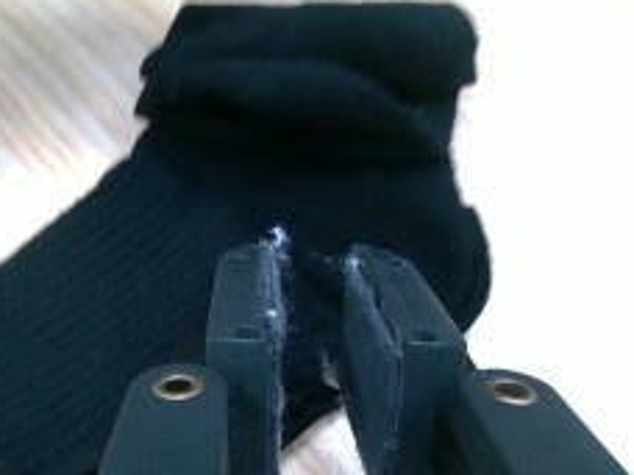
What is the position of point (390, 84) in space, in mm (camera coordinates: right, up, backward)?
(15, 32, -130)

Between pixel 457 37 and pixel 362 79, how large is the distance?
28 mm

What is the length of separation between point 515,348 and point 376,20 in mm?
79

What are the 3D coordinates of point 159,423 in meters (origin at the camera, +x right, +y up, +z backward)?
(-0.016, -0.019, -0.060)

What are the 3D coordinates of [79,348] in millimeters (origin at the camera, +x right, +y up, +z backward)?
(-38, -18, -93)

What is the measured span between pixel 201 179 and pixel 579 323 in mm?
93

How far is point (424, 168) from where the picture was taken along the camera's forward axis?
118 millimetres

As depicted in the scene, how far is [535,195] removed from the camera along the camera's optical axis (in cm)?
16.7

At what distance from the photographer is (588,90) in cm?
19.0

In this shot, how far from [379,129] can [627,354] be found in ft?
0.258

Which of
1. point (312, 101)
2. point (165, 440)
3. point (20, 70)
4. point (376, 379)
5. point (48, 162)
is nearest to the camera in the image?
point (165, 440)

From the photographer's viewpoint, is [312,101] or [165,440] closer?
[165,440]

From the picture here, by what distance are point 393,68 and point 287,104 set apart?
2.4 cm

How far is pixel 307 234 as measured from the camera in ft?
0.354

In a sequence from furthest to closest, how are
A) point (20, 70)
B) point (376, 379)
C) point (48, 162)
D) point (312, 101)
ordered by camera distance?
1. point (20, 70)
2. point (48, 162)
3. point (312, 101)
4. point (376, 379)

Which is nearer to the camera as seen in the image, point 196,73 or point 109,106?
point 196,73

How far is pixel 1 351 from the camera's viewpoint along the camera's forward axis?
0.094 m

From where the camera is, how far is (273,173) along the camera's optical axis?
122 mm

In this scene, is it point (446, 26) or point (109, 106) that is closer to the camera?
point (446, 26)

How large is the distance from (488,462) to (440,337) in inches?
0.58

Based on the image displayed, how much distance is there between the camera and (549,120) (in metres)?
0.183

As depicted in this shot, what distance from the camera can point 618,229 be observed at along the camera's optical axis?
16.1cm

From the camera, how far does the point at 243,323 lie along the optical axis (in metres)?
0.073
